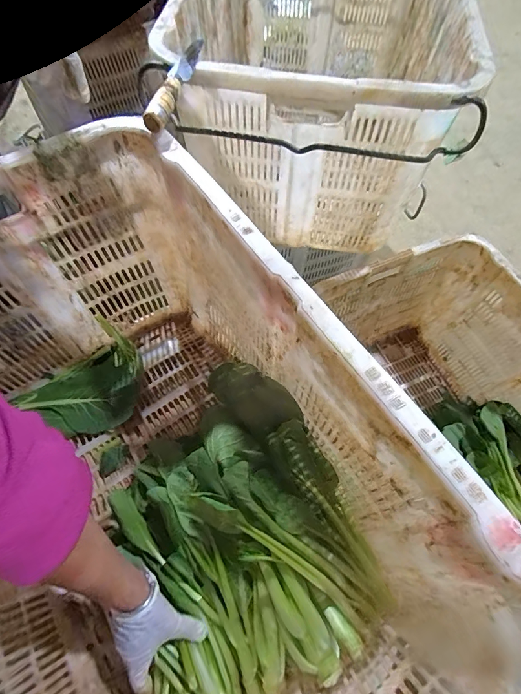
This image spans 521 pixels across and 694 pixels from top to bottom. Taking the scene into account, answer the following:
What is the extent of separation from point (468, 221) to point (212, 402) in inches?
48.71

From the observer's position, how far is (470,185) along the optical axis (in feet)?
4.729

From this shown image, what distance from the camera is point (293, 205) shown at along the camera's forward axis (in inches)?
27.09

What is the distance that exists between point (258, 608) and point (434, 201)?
4.584ft

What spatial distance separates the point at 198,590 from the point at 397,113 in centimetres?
70.8

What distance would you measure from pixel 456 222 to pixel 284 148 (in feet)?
3.282

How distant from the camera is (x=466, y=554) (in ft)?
0.813

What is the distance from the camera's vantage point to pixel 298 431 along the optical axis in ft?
1.598

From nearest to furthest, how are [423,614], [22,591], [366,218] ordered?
[423,614]
[22,591]
[366,218]

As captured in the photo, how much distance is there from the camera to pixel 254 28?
37.15 inches

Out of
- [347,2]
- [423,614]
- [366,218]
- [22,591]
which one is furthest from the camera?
[347,2]

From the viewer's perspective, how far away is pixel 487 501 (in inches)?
9.26

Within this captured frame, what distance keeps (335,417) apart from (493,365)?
2.487 feet

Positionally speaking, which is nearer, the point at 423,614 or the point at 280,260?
the point at 280,260

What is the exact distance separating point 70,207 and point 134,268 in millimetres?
146

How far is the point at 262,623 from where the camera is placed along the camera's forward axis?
1.424 feet

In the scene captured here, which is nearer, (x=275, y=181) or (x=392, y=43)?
(x=275, y=181)

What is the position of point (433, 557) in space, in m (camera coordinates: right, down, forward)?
(0.145, 0.176, 0.301)

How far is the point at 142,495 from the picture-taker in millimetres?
521

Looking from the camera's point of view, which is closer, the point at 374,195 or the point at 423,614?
the point at 423,614

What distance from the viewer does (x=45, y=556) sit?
299 millimetres

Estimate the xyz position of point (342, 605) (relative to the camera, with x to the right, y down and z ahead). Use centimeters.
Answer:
(9.5, 30.2, 42.1)

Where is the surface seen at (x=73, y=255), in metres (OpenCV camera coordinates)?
(-0.277, -0.135, 0.533)
